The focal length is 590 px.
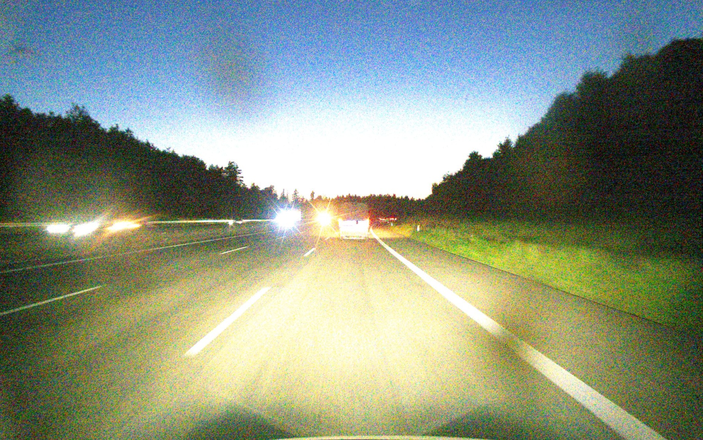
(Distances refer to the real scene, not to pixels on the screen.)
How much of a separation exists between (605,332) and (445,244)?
81.5 ft

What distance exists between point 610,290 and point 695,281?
2074 mm

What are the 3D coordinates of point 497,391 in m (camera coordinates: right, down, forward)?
(1.31, 1.55, 5.51)

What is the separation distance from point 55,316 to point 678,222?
15.8 metres

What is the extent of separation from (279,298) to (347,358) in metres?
4.92

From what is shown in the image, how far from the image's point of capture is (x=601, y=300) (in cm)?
1185

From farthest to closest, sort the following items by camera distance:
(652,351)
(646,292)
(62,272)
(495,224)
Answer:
1. (495,224)
2. (62,272)
3. (646,292)
4. (652,351)

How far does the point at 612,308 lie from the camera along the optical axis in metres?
10.8

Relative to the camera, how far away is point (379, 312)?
9.91 m

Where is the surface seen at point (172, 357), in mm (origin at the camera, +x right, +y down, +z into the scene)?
(-2032, 1474, 6493)

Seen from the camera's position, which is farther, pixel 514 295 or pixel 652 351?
pixel 514 295

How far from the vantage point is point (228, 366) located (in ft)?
20.2

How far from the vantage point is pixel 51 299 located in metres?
10.7

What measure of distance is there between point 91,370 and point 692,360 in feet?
21.5

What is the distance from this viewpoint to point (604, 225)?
21704 mm

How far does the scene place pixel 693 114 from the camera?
2692 centimetres

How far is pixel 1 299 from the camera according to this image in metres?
10.8

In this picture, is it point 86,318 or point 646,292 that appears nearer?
point 86,318

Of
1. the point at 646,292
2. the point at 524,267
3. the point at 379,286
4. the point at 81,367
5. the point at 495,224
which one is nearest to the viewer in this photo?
the point at 81,367

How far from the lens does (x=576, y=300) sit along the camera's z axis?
1178 cm

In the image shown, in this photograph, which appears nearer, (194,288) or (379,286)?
(194,288)

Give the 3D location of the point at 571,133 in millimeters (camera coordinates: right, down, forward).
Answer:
(18564, -6829, 51222)

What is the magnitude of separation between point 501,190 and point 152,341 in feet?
152
